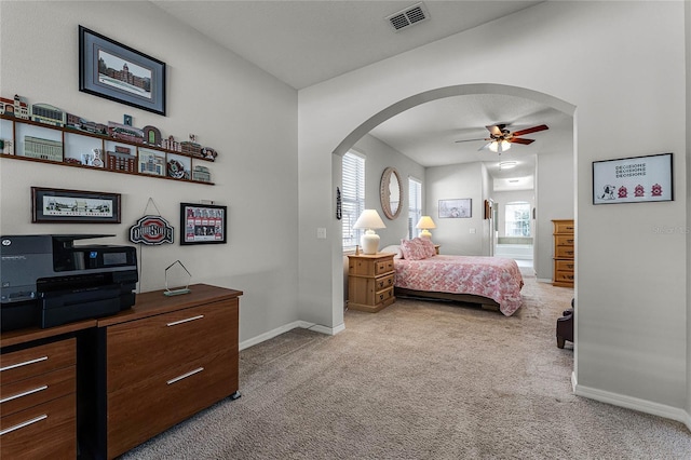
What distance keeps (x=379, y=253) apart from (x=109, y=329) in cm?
364

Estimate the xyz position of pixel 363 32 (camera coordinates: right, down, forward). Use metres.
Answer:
(0.15, -1.69, 2.57)

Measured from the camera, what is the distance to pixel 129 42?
7.00 feet

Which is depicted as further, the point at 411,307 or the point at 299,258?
the point at 411,307

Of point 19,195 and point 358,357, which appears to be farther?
point 358,357

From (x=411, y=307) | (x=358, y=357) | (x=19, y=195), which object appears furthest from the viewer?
(x=411, y=307)

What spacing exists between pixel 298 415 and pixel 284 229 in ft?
6.37

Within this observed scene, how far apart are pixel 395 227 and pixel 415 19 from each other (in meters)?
4.19

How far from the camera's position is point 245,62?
2.95 meters

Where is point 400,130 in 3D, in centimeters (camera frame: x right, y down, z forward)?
(93, -170, 509)

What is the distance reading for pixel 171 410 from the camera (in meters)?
1.71

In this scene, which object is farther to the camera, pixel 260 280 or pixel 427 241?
pixel 427 241

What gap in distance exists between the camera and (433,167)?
804 cm

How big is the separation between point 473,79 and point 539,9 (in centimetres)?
60

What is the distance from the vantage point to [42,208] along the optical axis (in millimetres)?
1712

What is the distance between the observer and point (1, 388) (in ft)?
3.79

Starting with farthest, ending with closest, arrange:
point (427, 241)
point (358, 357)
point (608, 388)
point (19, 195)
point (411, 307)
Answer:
point (427, 241), point (411, 307), point (358, 357), point (608, 388), point (19, 195)

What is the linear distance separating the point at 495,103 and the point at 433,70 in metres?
1.79

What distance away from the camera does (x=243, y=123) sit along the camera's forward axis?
2.92 metres

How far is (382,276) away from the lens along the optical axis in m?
4.40

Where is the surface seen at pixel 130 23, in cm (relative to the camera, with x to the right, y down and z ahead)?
(-153, -147, 213)

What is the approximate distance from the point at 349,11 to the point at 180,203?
2006 millimetres

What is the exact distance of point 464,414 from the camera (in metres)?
1.89
